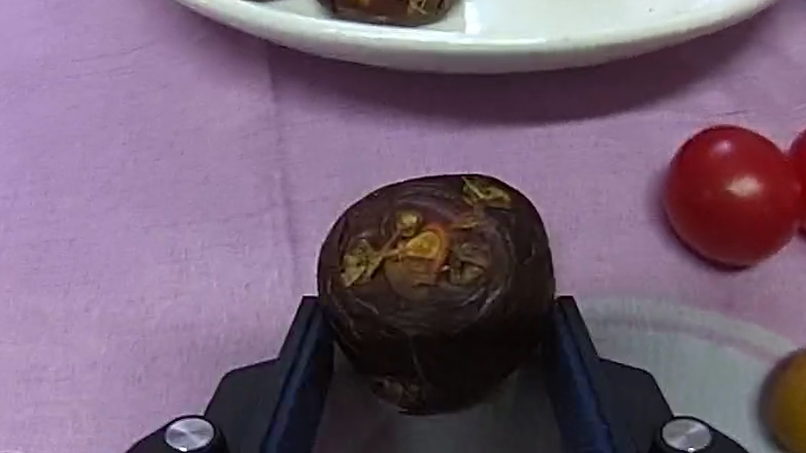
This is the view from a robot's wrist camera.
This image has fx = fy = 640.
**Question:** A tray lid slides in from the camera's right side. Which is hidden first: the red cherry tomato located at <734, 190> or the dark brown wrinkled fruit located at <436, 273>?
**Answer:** the red cherry tomato

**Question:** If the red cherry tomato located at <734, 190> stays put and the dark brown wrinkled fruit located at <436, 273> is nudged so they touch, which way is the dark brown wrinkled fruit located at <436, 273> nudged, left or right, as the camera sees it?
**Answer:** right

